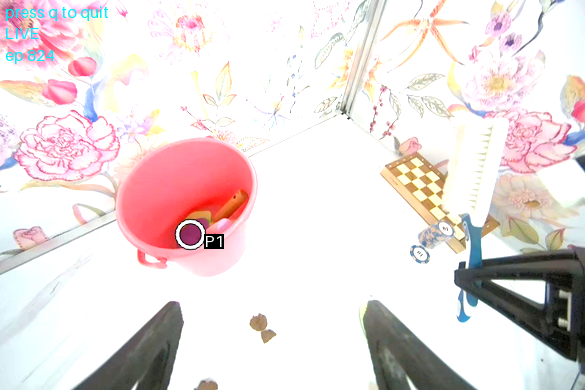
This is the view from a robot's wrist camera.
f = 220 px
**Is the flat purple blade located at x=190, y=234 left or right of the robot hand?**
left

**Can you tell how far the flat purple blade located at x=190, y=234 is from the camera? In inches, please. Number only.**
18

